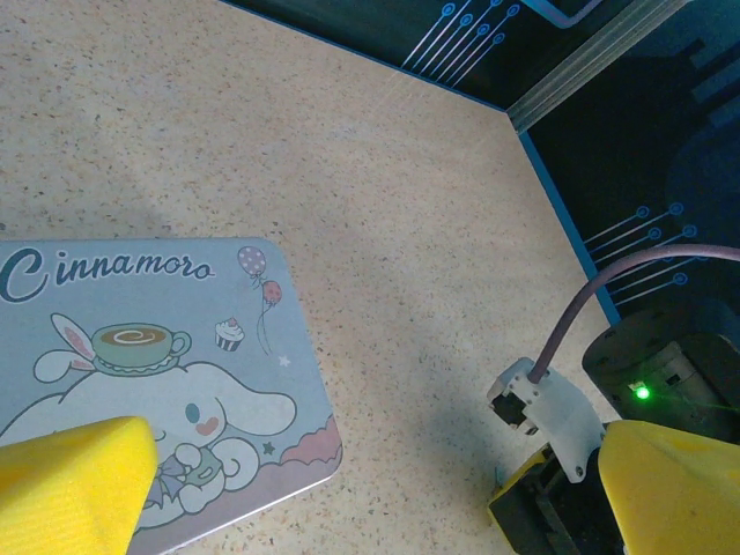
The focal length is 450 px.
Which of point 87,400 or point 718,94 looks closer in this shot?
point 87,400

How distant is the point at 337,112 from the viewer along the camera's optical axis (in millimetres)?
472

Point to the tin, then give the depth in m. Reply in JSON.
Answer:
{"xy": [140, 335], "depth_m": 0.187}

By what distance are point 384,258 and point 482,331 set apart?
0.13m

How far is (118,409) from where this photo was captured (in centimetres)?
17.1

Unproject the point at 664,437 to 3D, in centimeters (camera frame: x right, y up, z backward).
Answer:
(5.2, -2.9, -7.9)

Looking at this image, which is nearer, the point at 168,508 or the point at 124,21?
the point at 168,508

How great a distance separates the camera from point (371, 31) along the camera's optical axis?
55.9 centimetres

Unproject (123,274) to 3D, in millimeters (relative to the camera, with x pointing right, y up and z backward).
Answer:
(-107, 1, -193)

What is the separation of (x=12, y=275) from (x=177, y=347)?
0.07 metres

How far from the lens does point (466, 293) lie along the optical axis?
0.47 m

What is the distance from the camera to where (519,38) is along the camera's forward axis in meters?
0.65

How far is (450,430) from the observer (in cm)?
36.9

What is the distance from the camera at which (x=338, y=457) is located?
0.712 feet

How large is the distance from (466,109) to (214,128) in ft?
1.42

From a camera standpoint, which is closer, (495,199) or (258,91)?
(258,91)

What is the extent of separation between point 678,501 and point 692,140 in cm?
71.4

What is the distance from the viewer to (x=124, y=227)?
28.2 centimetres
